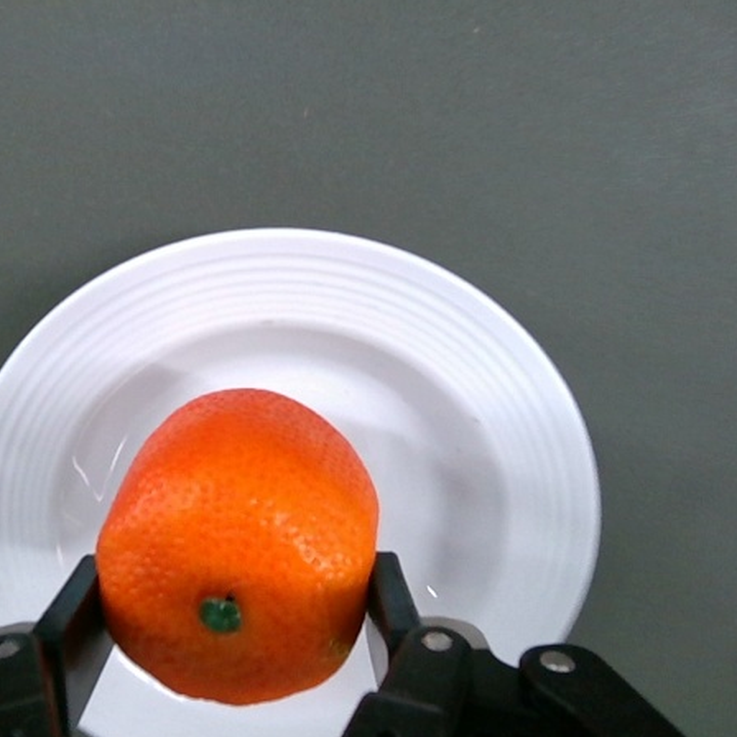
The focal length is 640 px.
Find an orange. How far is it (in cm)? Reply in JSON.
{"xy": [237, 535], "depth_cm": 13.0}
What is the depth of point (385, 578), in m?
0.142
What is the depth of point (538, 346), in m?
0.226
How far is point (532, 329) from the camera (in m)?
0.232
